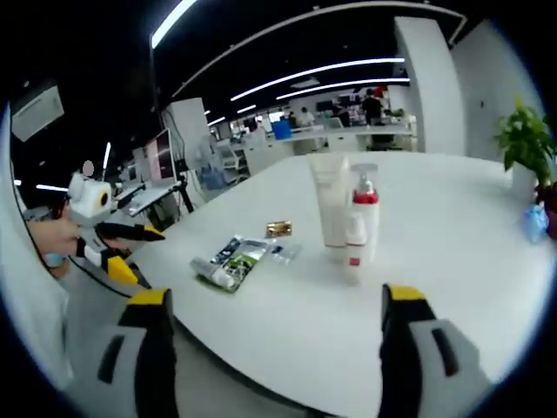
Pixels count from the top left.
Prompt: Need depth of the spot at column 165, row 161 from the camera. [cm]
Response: Roughly 68.7 cm from the viewpoint.

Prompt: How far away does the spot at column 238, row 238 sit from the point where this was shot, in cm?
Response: It's about 45.4 cm away.

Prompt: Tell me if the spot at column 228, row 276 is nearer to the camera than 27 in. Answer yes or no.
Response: Yes

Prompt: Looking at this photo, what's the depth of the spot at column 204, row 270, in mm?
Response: The depth is 317 mm.

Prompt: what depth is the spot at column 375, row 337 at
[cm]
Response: It's roughly 15.7 cm from the lens.

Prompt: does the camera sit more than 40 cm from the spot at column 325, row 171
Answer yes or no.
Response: No

